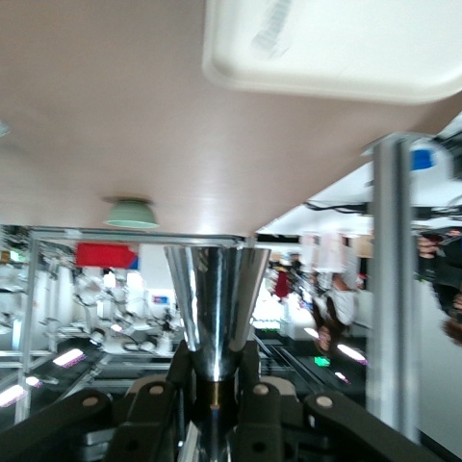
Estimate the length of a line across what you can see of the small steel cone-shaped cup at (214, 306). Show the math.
Actual span ≈ 4.7 cm
Edges: (212, 380), (217, 247)
Span in the image = √((217 - 212)² + (380 - 247)²) = 133 px
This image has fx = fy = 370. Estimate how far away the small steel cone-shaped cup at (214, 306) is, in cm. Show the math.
Depth = focal length × actual span / span in the image = 370 × 4.7 / 133 = 13.1 cm
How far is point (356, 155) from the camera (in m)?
0.542
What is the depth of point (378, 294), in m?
0.439
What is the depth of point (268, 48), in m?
0.288
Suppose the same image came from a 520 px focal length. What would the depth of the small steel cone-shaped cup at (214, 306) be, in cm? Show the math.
Depth = focal length × actual span / span in the image = 520 × 4.7 / 133 = 18.4 cm
